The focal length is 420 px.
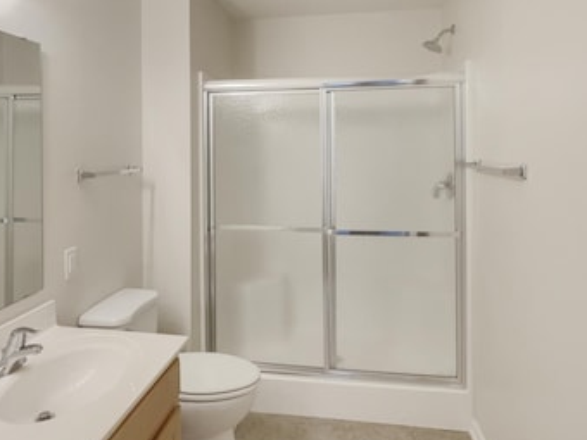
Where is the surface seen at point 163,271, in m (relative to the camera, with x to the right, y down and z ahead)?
(-0.71, 0.26, 2.34)

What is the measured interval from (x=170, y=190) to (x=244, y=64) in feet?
4.31

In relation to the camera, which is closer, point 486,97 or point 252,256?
point 486,97

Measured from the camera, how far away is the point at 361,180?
7.96 feet

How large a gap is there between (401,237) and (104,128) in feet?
5.43

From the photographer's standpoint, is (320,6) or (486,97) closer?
(486,97)

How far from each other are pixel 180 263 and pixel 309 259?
74 centimetres

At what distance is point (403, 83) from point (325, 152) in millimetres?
572

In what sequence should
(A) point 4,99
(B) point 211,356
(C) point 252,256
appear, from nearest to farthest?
(A) point 4,99, (B) point 211,356, (C) point 252,256

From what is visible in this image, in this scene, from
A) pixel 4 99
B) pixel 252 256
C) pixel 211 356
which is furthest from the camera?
pixel 252 256

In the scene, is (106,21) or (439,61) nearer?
(106,21)

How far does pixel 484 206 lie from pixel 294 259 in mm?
1070

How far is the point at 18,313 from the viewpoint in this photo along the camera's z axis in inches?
58.0

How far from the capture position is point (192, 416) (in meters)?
1.78

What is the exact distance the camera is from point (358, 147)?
2400 mm

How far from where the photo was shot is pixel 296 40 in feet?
9.80

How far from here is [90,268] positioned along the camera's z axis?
6.04 ft

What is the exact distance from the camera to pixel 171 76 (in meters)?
2.17

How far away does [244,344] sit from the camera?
104 inches

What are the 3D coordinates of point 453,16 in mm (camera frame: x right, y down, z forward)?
(968, -1255, 2455)

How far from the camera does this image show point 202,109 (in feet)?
7.71

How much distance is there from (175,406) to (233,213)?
1.24 meters

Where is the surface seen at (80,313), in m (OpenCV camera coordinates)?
(-0.89, 0.37, 1.80)
